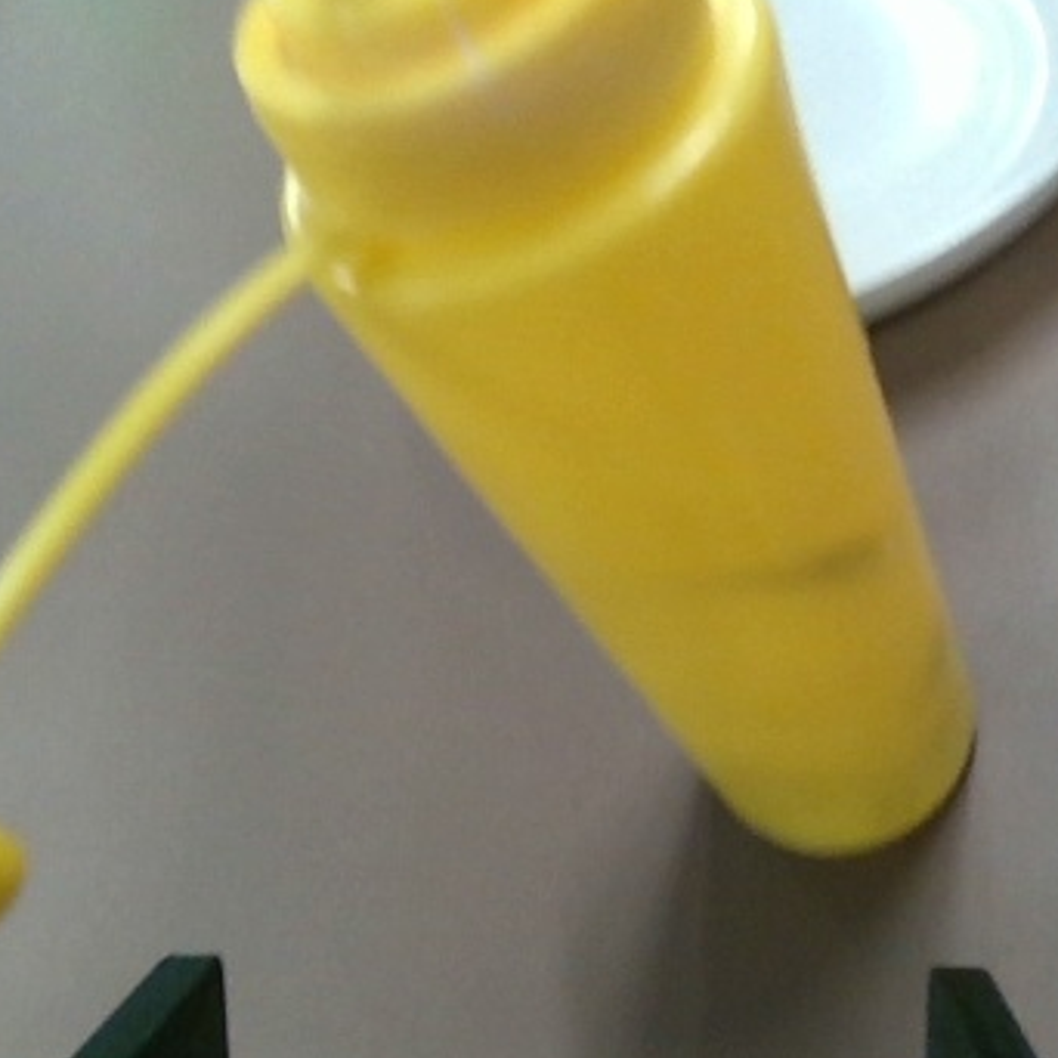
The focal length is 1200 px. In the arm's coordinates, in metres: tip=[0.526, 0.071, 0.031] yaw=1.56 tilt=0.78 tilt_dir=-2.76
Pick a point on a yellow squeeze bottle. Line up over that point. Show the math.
Yellow squeeze bottle: pixel (518, 94)
Spot straight below the gripper: (684, 1046)
Gap right in the picture ≈ 0.041 m, after correcting for the viewing angle (in raw pixels, the point is left of the landing spot)
Gap up in the picture ≈ 0.037 m
Picture right, in the arm's axes = (cos(yaw), sin(yaw)) = (cos(1.56), sin(1.56)) = (0.011, 1.000)
Picture up, in the arm's axes = (-sin(yaw), cos(yaw)) = (-1.000, 0.011)
Move = gap right · picture right + gap up · picture up = 0.041 · (0.011, 1.000) + 0.037 · (-1.000, 0.011) = (-0.037, 0.041) m
Goal = tip + move = (0.526, 0.071) + (-0.037, 0.041) = (0.489, 0.112) m
Distance to move = √((-0.037)² + 0.041²) = 0.055 m
Lined up before the move (within 0.02 m)? 0.055 ≥ 0.02, so no
